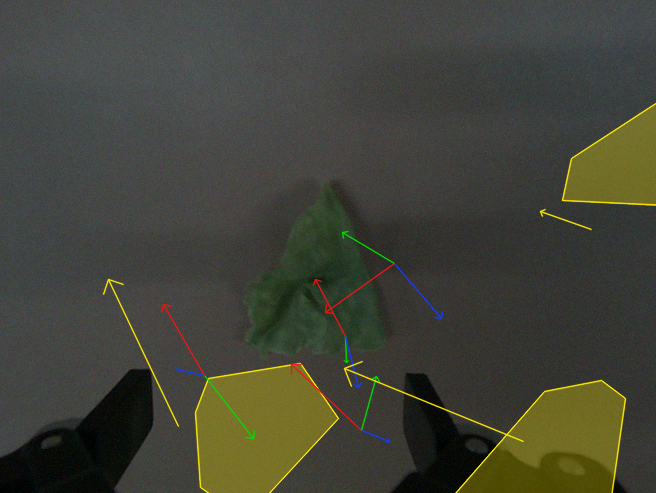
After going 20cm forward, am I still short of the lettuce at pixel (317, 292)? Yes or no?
No.
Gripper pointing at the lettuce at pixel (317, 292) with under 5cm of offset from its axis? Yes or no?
Yes.
